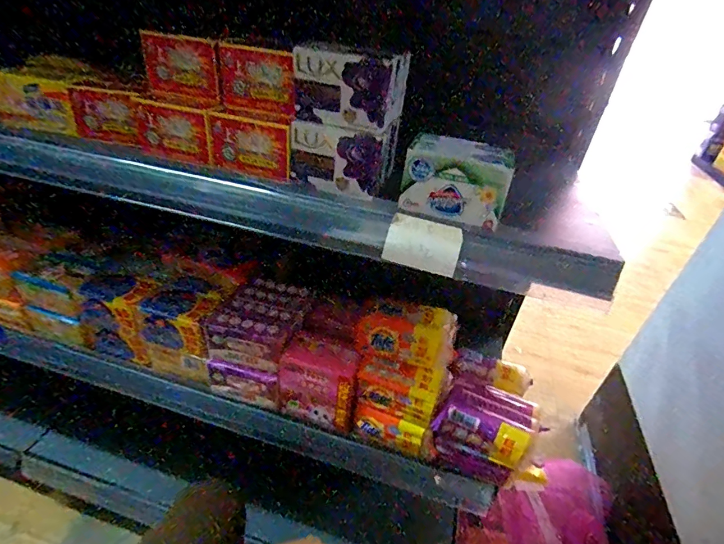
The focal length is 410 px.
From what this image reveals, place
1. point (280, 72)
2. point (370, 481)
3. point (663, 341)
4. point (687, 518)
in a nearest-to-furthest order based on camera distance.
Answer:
1. point (280, 72)
2. point (370, 481)
3. point (687, 518)
4. point (663, 341)

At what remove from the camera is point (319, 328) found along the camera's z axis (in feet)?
2.115

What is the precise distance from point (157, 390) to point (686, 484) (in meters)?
0.978

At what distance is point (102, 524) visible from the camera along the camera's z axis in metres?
0.839

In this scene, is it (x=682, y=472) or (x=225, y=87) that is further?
(x=682, y=472)

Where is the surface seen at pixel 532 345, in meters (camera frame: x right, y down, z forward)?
(0.676, 0.292, 1.623)

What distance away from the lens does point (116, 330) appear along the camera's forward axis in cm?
63.7

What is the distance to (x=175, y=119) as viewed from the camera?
435 mm

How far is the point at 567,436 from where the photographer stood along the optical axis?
4.134 ft

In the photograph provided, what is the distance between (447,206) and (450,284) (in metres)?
0.416

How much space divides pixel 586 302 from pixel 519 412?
1.499 meters

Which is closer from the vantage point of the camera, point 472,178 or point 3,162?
point 472,178

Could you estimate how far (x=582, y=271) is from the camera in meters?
0.370

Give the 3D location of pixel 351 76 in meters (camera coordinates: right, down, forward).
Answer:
(-0.009, -0.173, 0.363)

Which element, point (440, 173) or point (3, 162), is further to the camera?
point (3, 162)

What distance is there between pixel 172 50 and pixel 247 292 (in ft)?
1.093

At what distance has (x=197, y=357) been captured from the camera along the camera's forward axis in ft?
2.046

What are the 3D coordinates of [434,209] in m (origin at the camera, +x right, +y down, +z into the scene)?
(0.070, -0.060, 0.394)

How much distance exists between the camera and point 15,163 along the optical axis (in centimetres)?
49.0

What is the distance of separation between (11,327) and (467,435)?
757 mm

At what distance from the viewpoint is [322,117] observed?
38.4cm

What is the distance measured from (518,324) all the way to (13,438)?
1.623m

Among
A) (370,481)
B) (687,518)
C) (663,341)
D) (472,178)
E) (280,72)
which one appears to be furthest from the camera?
(663,341)
